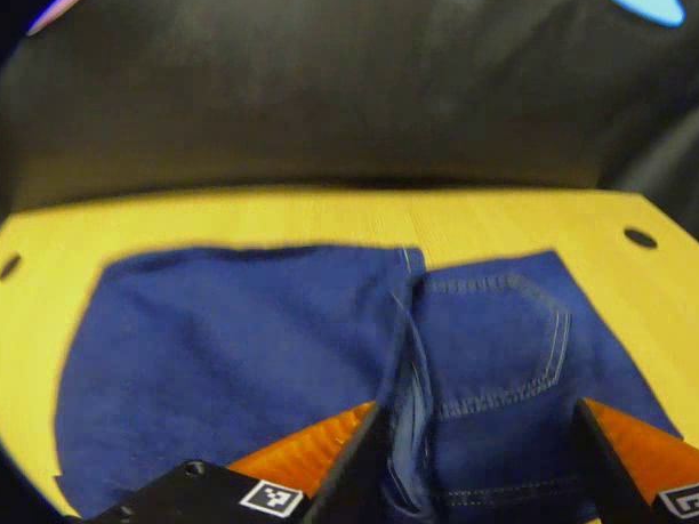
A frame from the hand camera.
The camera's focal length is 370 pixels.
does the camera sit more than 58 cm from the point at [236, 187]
Nope.
